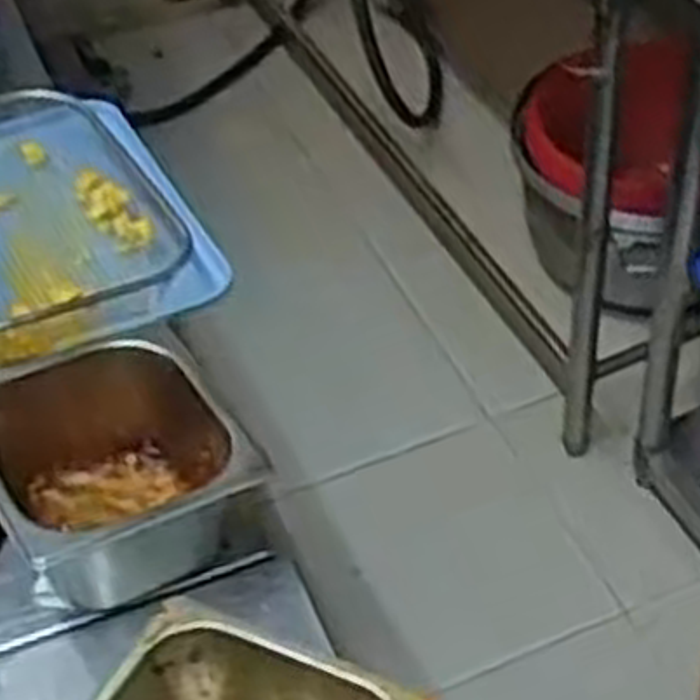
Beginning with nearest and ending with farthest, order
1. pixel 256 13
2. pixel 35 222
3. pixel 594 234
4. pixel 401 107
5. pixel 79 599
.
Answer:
1. pixel 79 599
2. pixel 35 222
3. pixel 594 234
4. pixel 401 107
5. pixel 256 13

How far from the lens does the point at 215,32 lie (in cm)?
274.1

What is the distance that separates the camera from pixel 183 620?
77.2 centimetres

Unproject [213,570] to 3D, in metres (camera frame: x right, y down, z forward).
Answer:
(-0.090, 0.146, 0.915)

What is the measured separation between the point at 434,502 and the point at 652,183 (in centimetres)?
56.2

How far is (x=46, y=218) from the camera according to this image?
121.8 cm

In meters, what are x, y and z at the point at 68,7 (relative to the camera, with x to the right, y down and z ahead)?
(-0.486, -0.593, 2.544)

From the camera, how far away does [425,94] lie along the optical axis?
2478 millimetres

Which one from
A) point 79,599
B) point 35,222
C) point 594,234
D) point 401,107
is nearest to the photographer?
point 79,599

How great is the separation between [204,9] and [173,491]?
191.8cm

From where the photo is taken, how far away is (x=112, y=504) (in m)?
0.98

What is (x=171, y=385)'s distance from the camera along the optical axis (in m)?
0.99

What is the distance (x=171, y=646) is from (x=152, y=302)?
380 mm

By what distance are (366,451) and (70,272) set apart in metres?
0.95

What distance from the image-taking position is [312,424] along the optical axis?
2.07 meters

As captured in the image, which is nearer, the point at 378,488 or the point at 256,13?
the point at 378,488

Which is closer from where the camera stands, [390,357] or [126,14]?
[390,357]

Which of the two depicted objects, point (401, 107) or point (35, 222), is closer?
point (35, 222)

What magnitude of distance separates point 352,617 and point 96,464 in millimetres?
917

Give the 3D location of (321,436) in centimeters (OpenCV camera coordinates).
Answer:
(-4.2, 12.9, 206.2)

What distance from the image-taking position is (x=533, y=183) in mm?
1957

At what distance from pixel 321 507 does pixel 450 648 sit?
0.27 meters

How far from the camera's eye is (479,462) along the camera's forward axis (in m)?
1.97
